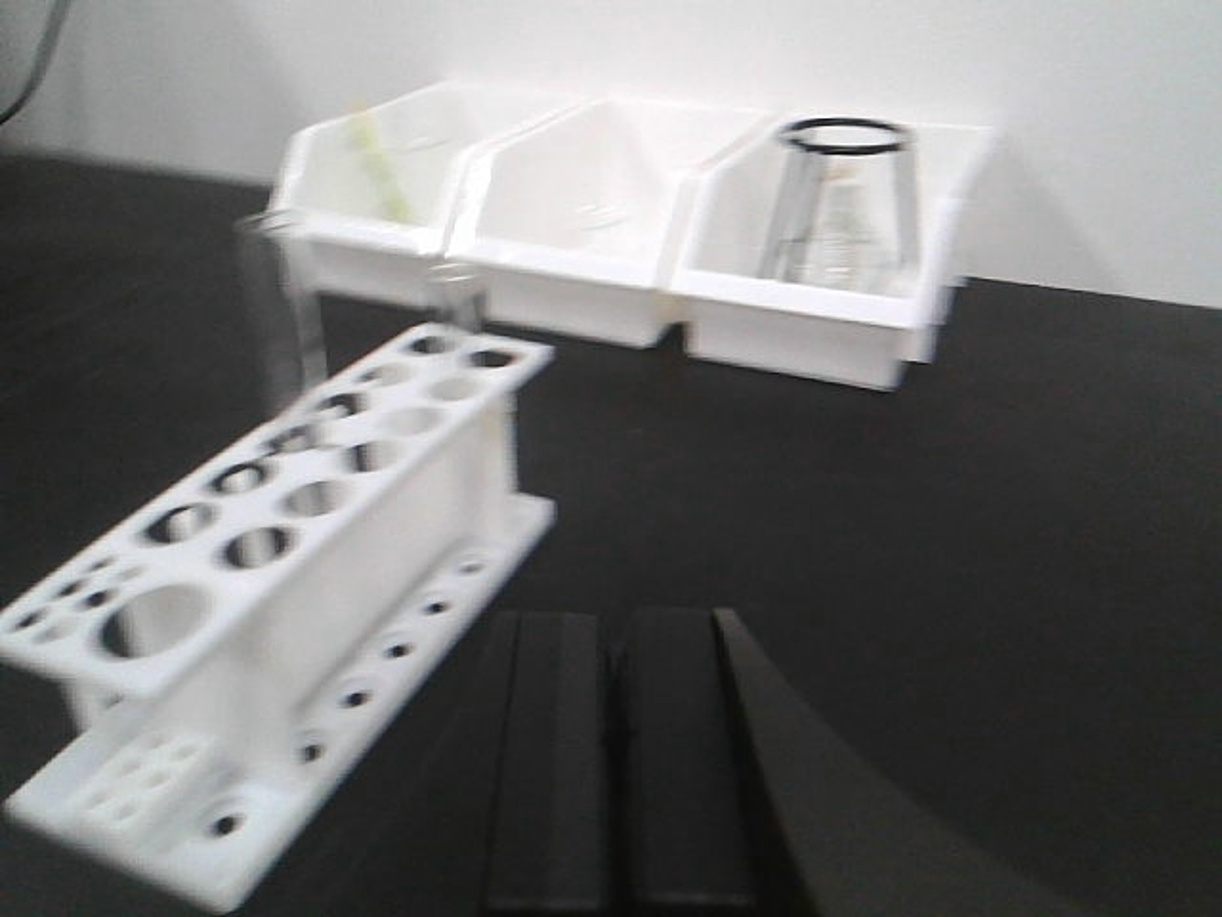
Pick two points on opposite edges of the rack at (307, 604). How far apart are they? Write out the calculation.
True span ≈ 11.8 cm
Endpoints: (166, 489), (413, 691)
Span in pixels = sqrt((413 - 166)^2 + (691 - 489)^2) = 319 px
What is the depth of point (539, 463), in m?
0.548
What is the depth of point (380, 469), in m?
0.350
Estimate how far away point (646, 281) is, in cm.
58.2
